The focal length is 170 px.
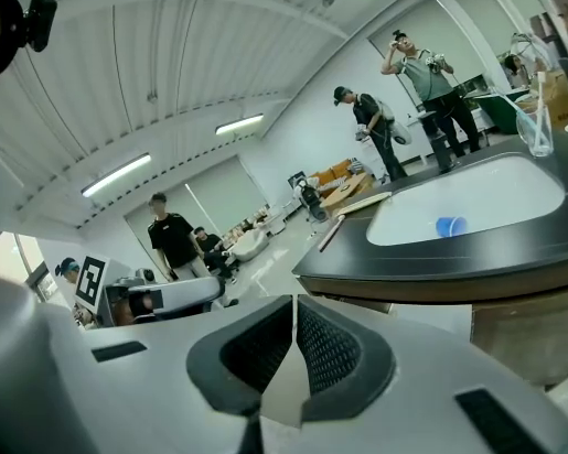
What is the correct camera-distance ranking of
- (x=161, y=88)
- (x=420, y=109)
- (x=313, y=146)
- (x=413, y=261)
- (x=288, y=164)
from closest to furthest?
(x=413, y=261)
(x=161, y=88)
(x=420, y=109)
(x=313, y=146)
(x=288, y=164)

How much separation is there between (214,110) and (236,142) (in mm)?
2196

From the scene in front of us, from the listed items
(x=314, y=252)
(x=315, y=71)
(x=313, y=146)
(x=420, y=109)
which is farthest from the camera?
(x=313, y=146)

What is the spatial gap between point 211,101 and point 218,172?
2.218 metres

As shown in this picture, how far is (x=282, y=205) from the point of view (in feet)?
16.204

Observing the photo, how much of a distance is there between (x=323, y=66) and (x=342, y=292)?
4.245 m

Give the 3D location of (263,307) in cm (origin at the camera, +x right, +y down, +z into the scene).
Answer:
(-1.2, 4.7, 9.2)

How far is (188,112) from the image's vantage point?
2175 millimetres

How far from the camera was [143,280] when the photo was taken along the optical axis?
19.0 cm

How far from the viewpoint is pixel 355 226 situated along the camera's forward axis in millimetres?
463

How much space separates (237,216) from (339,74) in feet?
13.937

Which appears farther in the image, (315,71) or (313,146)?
(313,146)

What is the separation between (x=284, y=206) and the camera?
4.671 metres

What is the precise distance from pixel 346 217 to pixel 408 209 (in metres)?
0.203

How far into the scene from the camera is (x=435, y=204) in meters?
0.369

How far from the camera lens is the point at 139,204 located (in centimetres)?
324.6

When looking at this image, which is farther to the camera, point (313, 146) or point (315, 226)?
point (313, 146)

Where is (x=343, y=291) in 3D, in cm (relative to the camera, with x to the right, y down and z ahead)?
(12.9, 14.4, 34.4)

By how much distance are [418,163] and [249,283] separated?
3729 millimetres

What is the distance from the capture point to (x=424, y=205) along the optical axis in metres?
0.394

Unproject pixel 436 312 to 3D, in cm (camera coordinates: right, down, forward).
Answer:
(61.7, 36.8, 49.7)

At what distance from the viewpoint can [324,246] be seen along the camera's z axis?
482 millimetres

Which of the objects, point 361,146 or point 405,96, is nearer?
point 405,96
